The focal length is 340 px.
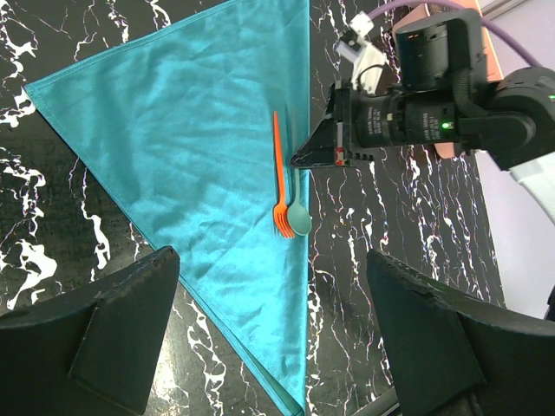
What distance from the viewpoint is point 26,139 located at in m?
0.31

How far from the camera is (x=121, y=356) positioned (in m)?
0.09

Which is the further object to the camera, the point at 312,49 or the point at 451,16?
the point at 312,49

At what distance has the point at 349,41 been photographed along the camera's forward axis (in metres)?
0.38

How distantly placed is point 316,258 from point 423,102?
245mm

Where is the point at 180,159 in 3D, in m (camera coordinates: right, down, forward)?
(-0.112, -0.060, 0.386)

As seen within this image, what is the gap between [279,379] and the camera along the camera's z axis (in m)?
0.42

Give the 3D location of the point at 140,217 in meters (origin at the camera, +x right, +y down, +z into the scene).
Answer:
(-0.145, 0.007, 0.352)

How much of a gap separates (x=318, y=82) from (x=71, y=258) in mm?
418

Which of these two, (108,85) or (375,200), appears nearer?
(108,85)

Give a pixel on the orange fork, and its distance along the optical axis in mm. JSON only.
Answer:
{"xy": [278, 178], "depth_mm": 457}

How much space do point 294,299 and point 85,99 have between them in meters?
0.33

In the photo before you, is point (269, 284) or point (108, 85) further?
point (269, 284)

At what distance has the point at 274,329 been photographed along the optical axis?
422 millimetres

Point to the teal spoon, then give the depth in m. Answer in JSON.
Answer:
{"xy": [299, 221], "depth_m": 0.461}

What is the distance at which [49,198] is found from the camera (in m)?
0.31

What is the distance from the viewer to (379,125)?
14.25 inches

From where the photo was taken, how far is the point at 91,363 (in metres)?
0.08

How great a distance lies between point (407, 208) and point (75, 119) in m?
0.53
